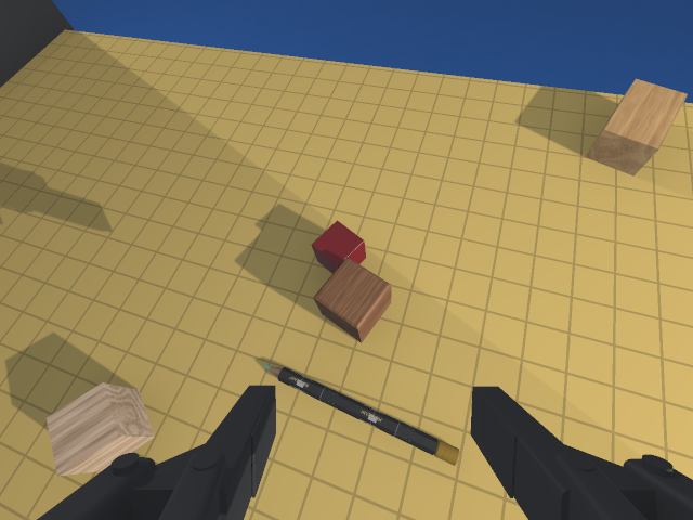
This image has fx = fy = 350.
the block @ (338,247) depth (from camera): 24.6 centimetres.
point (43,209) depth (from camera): 32.9 centimetres.
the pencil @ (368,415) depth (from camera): 21.1 centimetres.
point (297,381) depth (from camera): 22.4 centimetres.
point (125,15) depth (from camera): 176.7 centimetres.
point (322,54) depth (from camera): 144.7 centimetres.
